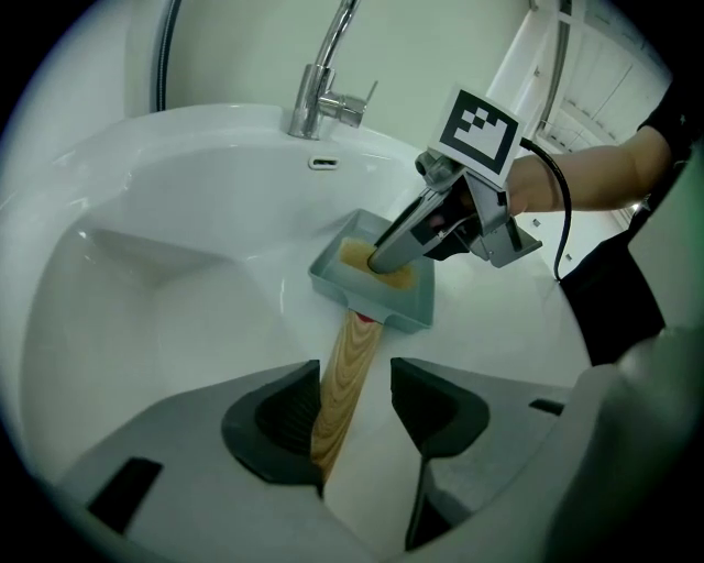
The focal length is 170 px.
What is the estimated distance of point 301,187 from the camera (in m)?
0.20

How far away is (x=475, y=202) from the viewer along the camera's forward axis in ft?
0.34

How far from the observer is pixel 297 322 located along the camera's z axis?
0.18 m

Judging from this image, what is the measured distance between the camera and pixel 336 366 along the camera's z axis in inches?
4.52

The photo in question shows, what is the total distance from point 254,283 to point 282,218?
9.4cm

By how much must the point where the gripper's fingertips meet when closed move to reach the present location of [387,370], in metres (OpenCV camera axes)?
(0.031, 0.046, 0.062)

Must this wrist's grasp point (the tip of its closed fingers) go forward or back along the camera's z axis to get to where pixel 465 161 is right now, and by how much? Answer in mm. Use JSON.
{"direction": "back", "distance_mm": 20}

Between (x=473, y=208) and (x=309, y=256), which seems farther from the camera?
(x=309, y=256)

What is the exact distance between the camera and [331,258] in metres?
0.25

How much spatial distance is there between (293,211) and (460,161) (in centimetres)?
20.3

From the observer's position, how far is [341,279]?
0.771ft

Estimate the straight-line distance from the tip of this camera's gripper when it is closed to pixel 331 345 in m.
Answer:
0.07

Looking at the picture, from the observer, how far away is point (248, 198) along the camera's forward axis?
16.0 cm

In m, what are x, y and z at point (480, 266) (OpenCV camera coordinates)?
(0.331, -0.039, 0.372)

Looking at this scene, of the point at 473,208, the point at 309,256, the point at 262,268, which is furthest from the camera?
the point at 309,256

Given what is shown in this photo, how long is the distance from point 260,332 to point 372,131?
0.45 m

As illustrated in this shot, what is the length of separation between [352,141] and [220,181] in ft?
0.92

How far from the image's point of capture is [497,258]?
137 millimetres

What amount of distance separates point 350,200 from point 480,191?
0.736 ft

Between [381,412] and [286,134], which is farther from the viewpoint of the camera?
[286,134]

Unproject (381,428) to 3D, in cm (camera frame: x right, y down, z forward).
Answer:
(2.7, 14.5, 13.1)

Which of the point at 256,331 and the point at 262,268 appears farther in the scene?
the point at 262,268

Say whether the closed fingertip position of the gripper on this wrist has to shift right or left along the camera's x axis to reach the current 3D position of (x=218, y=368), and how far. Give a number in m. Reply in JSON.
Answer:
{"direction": "left", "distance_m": 0.130}

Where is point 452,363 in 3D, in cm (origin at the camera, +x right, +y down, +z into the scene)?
(13.8, 11.5, 19.8)

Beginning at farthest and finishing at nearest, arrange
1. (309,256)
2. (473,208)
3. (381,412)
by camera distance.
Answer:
1. (309,256)
2. (381,412)
3. (473,208)

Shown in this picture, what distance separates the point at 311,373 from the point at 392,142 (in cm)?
51.5

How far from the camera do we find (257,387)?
0.05 m
